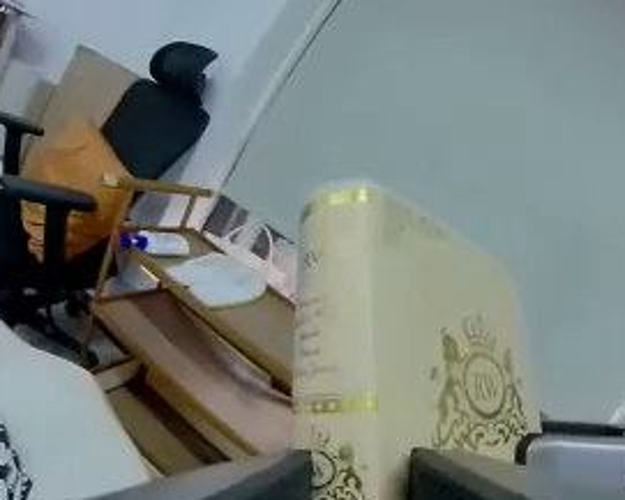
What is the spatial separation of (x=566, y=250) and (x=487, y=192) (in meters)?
0.33

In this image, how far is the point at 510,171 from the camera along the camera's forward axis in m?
1.04

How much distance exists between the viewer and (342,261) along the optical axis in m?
0.13

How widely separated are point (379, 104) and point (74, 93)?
1353mm

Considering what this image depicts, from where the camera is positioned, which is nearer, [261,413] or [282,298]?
[261,413]

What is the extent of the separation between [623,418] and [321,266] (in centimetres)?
145.0

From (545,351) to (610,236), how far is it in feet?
1.51

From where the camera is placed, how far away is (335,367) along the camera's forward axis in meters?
0.12

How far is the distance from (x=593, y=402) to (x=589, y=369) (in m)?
0.13

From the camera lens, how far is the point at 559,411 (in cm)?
95.1

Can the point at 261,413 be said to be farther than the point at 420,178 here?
No

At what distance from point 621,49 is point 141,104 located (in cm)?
173.4

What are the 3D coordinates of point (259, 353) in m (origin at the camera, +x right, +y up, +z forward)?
(-0.106, -0.200, 0.662)

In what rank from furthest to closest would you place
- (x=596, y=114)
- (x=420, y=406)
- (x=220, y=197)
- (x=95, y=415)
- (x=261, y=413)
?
(x=220, y=197)
(x=596, y=114)
(x=261, y=413)
(x=95, y=415)
(x=420, y=406)

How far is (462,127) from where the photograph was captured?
1.10 metres

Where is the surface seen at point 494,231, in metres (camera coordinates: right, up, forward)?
(0.602, 0.071, 1.057)

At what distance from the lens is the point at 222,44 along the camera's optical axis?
118.8cm

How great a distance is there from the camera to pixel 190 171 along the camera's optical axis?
4.107 ft

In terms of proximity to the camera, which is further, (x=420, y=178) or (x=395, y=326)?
(x=420, y=178)

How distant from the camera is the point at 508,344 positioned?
163 millimetres

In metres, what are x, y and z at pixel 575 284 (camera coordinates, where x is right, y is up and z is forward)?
(0.873, -0.103, 0.955)

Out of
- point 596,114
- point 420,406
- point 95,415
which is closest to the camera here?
point 420,406

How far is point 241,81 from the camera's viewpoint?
1188 millimetres
